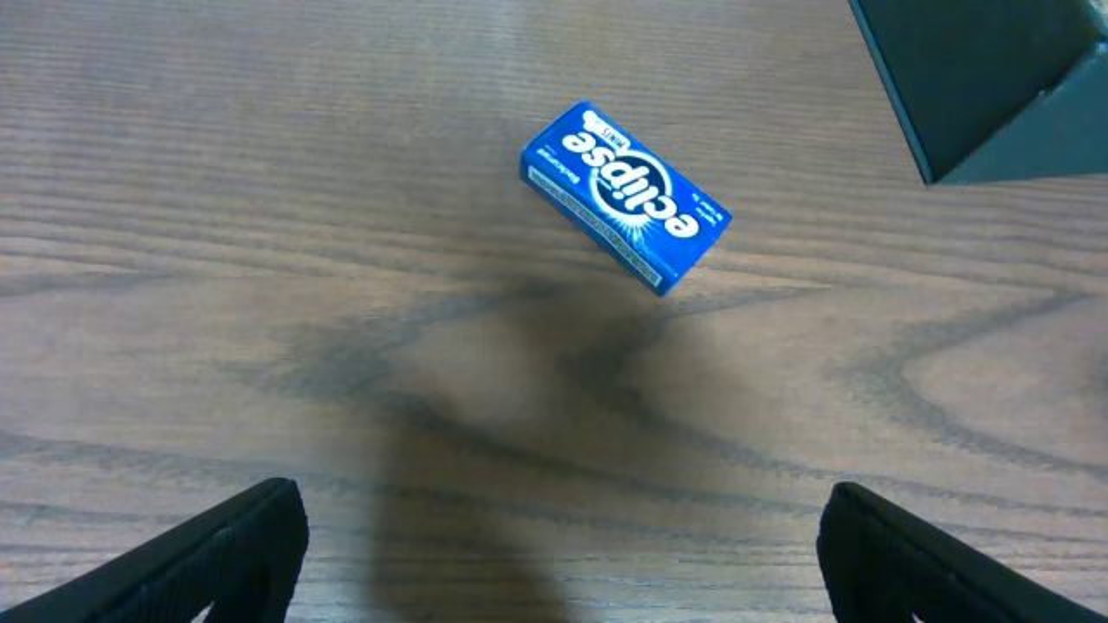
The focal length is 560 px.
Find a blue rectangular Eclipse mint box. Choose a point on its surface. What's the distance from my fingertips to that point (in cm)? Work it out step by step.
Where the fingertips would meet: at (553, 511), depth ~ 9.5 cm
Blue rectangular Eclipse mint box: at (613, 187), depth ~ 21.0 cm
Ahead = object depth - fingertip depth = 21.0 - 9.5 = 11.5 cm
Right of the fingertips ~ 2.1 cm
Down from the fingertips ~ -8.0 cm
Distance = sqrt(ahead**2 + right**2 + down**2) = sqrt(11.5**2 + 2.1**2 + (-8.0)**2) = 14.2 cm
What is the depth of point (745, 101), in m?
0.258
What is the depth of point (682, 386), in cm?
20.8
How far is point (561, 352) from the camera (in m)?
0.209
